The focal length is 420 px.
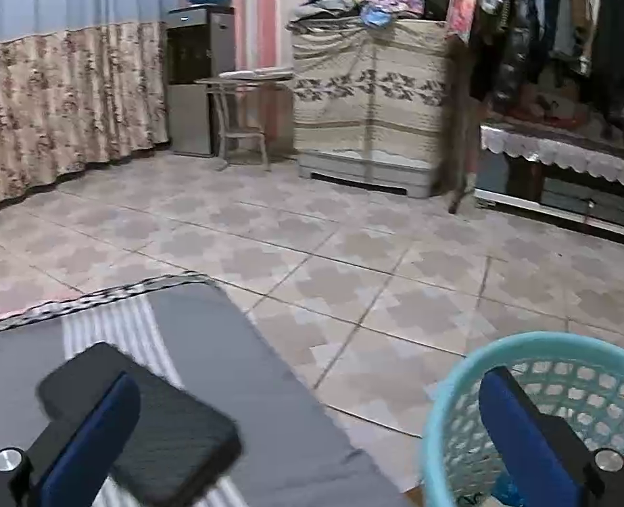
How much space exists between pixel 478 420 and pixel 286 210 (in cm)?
158.8

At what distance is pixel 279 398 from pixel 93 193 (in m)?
2.207

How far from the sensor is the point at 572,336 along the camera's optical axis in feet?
0.980

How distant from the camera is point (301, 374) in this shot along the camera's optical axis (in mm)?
967

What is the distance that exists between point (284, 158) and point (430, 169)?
0.996 m

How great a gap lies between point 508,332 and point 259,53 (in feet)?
7.560

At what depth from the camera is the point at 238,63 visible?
8.645 ft

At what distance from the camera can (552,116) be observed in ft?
6.154

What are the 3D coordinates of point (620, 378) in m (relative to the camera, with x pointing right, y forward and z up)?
(0.270, 0.280, -0.108)

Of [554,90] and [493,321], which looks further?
[554,90]

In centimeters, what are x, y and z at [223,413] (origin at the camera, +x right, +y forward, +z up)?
(-5.7, 25.2, -10.3)

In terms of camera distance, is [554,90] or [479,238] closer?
[479,238]

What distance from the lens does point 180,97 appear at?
2593 mm

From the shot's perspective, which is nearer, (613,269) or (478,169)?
(613,269)

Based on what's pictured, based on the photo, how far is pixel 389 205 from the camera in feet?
6.311

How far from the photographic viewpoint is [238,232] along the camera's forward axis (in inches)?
65.23

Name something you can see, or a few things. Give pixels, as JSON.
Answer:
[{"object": "turquoise basket", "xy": [449, 436]}, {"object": "black phone", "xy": [145, 429]}]

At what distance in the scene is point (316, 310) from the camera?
1.193 m
